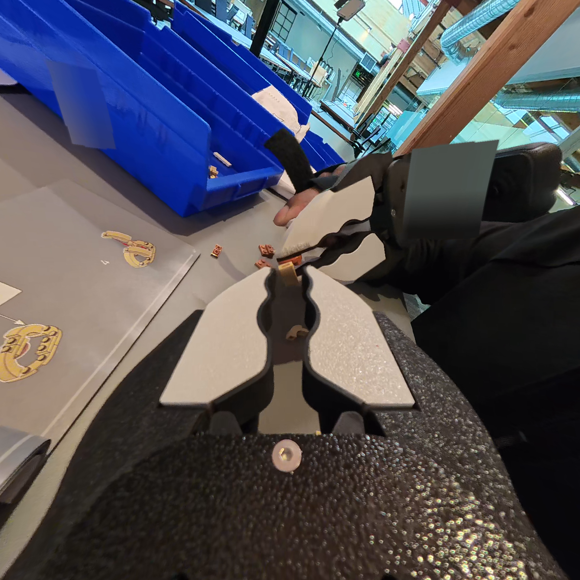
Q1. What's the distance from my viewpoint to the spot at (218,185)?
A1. Its depth is about 9.9 inches.

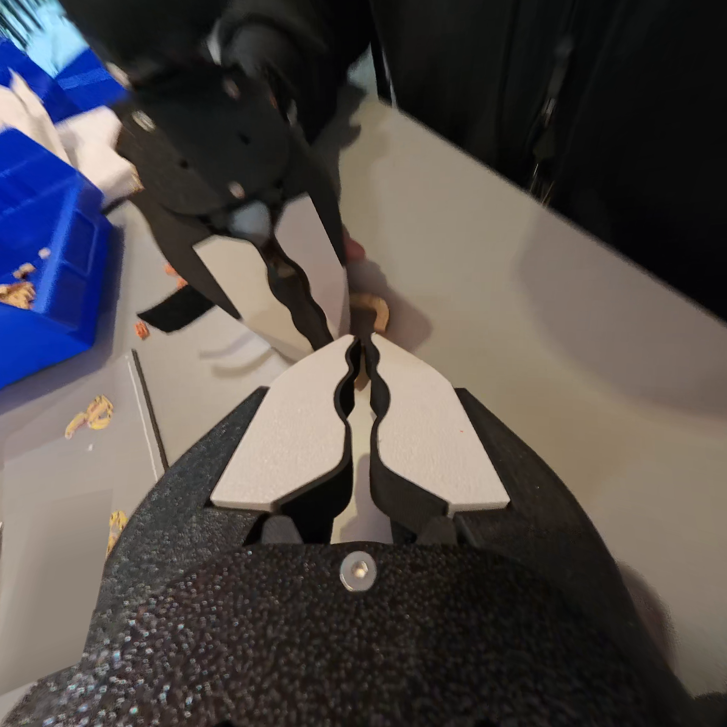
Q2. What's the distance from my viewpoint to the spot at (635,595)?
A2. Its depth is about 4.8 inches.

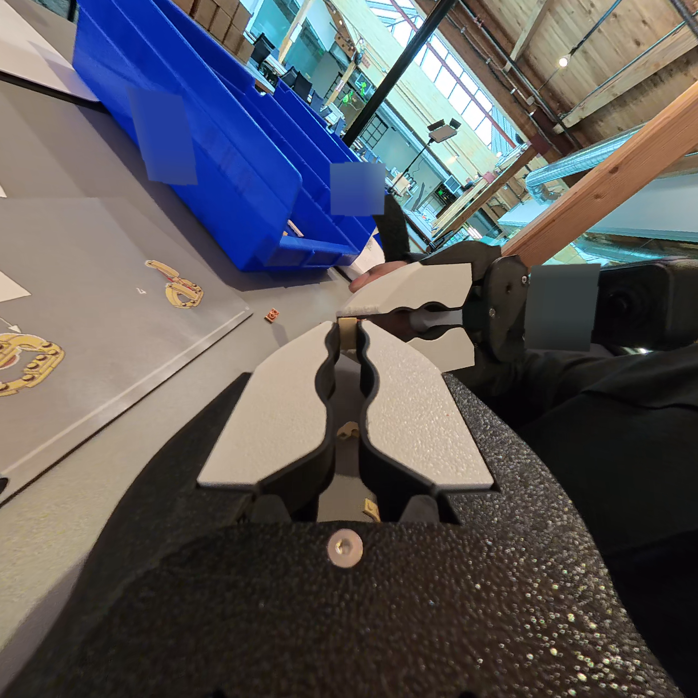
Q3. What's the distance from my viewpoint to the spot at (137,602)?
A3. Its depth is about 1.7 inches.

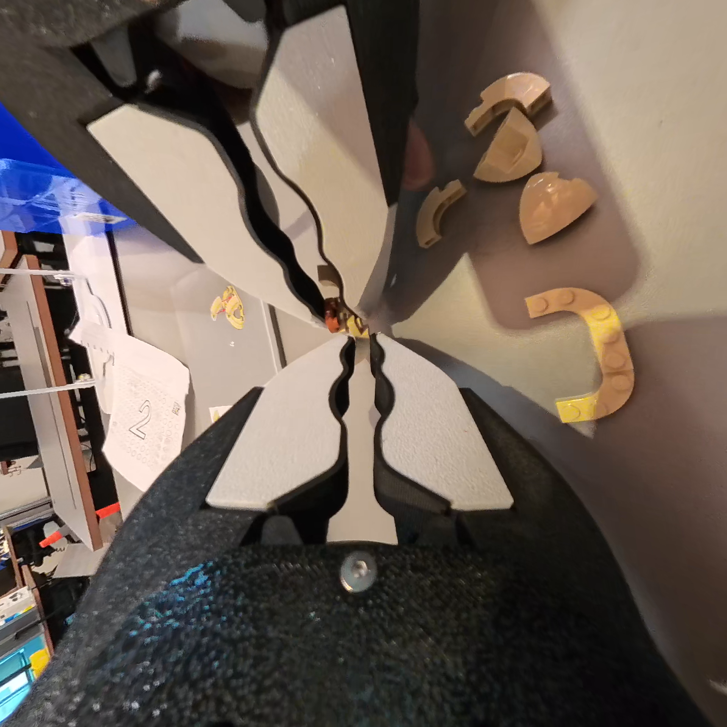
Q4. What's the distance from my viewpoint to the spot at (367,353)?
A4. Its depth is about 6.4 inches.

